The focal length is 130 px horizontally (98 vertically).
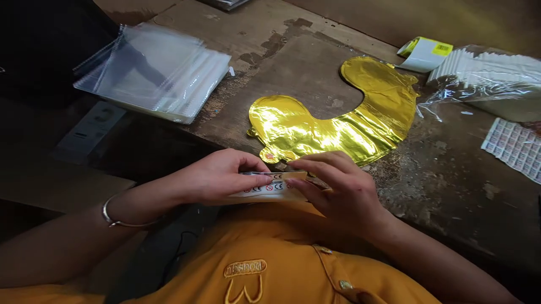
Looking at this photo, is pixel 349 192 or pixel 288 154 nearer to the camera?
pixel 349 192

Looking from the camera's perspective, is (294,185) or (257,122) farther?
(257,122)

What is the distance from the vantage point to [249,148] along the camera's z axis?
0.255 m

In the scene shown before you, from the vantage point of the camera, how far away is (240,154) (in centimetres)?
16.6

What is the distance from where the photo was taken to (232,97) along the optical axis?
0.281 metres

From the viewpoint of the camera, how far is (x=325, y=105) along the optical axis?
305 mm

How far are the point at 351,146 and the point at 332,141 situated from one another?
0.042m

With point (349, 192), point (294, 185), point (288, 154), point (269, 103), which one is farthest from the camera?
point (269, 103)

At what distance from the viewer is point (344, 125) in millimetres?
282

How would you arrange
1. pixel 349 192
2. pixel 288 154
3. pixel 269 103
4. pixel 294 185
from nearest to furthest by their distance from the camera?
pixel 349 192 < pixel 294 185 < pixel 288 154 < pixel 269 103

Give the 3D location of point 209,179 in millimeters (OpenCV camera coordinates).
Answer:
(-53, 35, 130)

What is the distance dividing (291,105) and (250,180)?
0.230 metres

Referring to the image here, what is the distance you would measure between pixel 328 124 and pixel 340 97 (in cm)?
10.8

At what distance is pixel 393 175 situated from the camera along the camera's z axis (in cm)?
27.7

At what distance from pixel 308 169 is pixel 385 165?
244 millimetres

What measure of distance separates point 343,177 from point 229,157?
4.87 inches

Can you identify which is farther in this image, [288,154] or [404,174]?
[404,174]

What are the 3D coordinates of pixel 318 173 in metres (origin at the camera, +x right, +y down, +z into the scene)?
(0.057, 0.030, 0.143)

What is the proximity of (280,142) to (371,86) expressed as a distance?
0.999 ft

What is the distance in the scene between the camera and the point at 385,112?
0.310 metres

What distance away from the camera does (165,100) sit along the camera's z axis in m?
0.222

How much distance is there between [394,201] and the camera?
0.860 ft

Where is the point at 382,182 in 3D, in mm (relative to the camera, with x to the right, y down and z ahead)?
(237, 80, 269)
